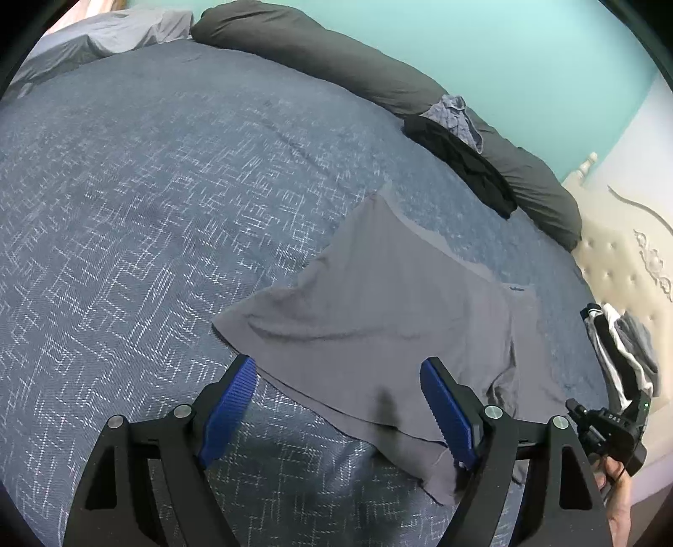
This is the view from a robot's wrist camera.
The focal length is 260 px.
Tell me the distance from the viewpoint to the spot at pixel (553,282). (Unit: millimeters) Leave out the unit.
547

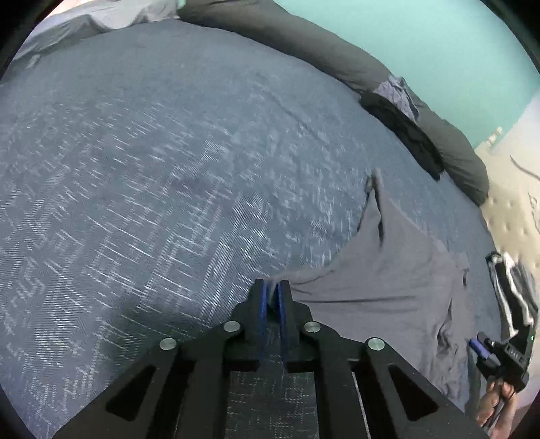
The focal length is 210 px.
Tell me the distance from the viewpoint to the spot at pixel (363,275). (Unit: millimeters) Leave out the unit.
155

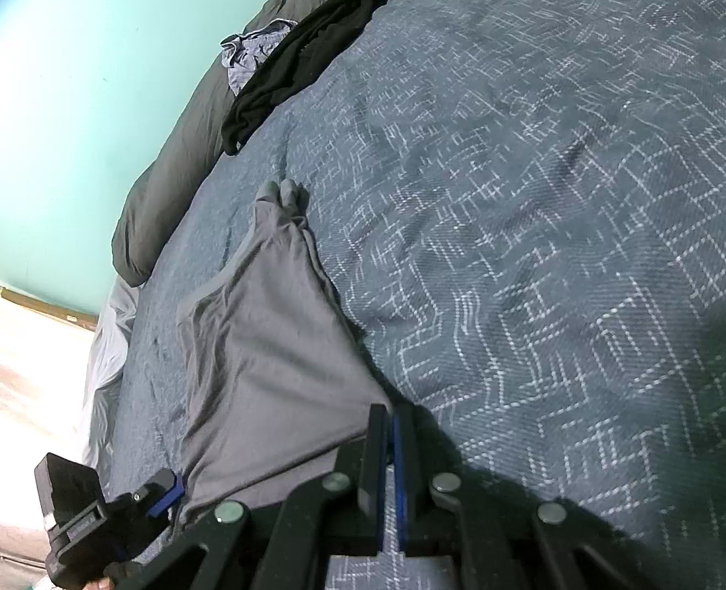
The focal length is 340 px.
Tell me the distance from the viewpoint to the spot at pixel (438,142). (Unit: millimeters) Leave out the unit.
162

